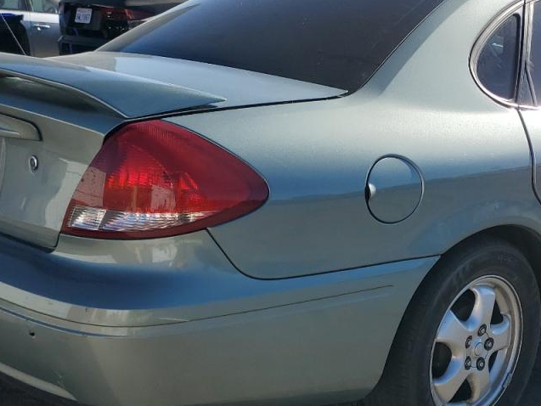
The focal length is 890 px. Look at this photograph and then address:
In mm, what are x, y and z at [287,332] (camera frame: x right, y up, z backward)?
(46, -340, -2346)

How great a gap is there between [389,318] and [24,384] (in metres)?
1.01

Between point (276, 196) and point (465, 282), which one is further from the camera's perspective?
point (465, 282)

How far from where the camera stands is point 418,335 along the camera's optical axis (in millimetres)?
2622

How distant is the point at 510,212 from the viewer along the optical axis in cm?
276

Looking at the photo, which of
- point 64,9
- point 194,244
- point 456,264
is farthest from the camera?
point 64,9

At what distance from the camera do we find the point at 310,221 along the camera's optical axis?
7.62 ft

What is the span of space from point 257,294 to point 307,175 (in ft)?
1.10

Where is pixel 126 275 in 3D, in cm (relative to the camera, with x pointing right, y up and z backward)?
(-35, -18, -224)

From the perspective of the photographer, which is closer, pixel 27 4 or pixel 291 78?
pixel 291 78

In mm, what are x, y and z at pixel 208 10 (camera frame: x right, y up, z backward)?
(-234, 739, -3468)

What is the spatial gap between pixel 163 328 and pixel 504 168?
1198mm

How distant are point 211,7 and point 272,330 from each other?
63.9 inches

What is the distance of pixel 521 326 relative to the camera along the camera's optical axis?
302 centimetres

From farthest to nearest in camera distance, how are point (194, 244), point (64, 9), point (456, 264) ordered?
point (64, 9), point (456, 264), point (194, 244)

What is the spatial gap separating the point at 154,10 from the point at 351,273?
6.83 meters

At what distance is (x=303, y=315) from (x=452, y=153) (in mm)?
687

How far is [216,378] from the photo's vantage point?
232cm

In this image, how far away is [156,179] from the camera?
2.25 metres

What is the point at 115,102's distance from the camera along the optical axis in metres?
2.31

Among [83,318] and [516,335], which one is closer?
[83,318]

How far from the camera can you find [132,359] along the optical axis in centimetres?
221

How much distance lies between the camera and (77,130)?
7.71 ft
